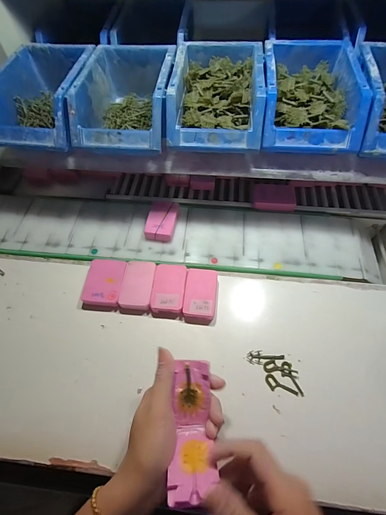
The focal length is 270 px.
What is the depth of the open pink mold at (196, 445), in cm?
26.9
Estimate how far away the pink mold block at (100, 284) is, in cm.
40.3
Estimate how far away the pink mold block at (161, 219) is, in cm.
45.0
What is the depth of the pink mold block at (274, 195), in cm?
47.3
